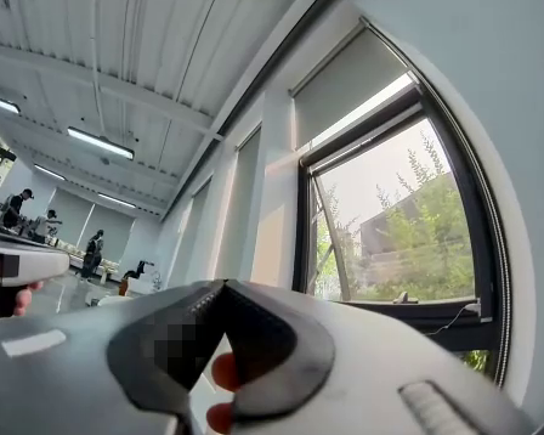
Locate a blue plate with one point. No blue plate in view, so I can't say.
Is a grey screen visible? Yes.
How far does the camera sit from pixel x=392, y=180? About 0.804 meters.
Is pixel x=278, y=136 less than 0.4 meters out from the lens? No.
